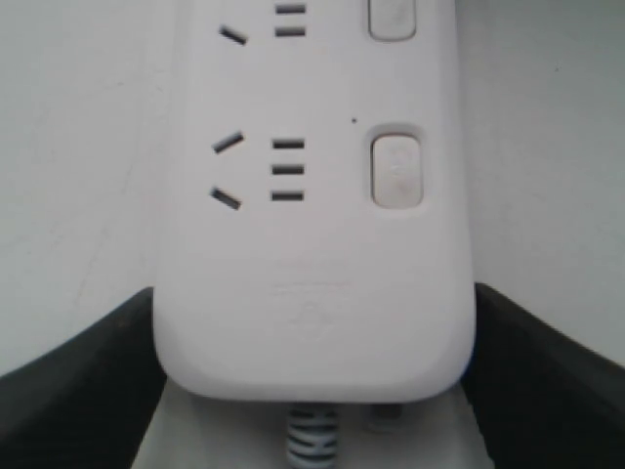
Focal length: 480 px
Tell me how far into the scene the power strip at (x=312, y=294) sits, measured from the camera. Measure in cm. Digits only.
10.4
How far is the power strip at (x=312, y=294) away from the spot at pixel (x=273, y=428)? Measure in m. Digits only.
0.046
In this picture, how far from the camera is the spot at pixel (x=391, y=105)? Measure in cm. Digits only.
11.4
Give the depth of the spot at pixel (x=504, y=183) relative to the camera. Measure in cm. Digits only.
13.7
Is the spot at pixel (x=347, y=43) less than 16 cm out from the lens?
Yep
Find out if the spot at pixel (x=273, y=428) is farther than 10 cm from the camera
Yep
